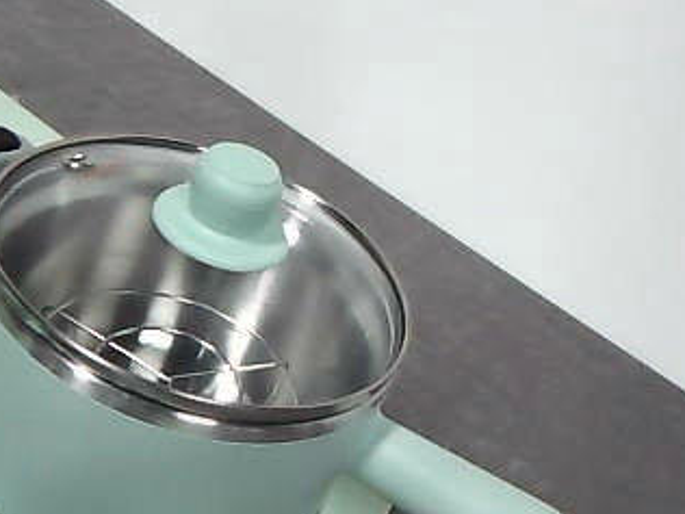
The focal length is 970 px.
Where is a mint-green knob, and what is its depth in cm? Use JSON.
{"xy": [220, 217], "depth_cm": 32.7}
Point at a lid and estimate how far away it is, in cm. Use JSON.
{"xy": [185, 278], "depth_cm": 39.4}
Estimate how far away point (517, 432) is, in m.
0.59
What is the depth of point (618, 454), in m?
0.61
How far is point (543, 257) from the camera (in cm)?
72.7
